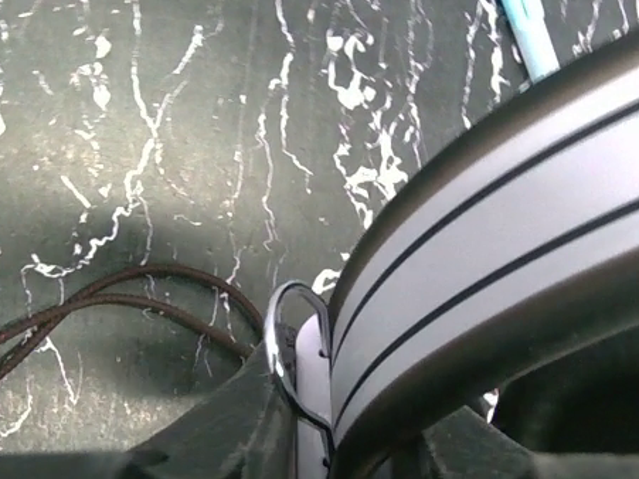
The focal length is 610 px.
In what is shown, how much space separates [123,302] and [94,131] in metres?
0.078

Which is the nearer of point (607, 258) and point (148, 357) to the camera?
point (607, 258)

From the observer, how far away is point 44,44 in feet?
0.898

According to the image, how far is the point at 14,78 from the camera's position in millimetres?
268

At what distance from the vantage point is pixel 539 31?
0.412 meters

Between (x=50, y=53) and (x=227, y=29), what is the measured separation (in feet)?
0.278

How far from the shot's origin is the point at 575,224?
0.217 ft

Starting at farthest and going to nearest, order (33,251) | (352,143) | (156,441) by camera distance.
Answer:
(352,143) > (33,251) > (156,441)

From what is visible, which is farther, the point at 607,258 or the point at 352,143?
the point at 352,143

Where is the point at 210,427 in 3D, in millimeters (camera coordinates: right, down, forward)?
(-16, 27, 89)

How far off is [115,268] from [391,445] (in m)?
0.230

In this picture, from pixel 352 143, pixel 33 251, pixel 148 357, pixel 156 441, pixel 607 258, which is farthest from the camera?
pixel 352 143

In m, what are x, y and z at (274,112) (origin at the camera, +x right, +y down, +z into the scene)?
(-0.023, -0.066, 0.329)

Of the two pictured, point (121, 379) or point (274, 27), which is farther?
point (274, 27)

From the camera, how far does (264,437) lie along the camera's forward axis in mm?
87

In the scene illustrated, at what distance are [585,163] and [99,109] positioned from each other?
25.7 centimetres

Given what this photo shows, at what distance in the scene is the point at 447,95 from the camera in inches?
15.34

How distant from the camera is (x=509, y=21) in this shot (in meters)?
0.416

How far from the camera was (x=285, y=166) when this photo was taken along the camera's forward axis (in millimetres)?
333

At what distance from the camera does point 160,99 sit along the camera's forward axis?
29.9 cm

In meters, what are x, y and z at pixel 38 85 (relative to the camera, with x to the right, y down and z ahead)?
(-0.120, -0.065, 0.272)

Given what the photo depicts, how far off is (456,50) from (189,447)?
0.361 m

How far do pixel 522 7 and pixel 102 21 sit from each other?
0.869 feet
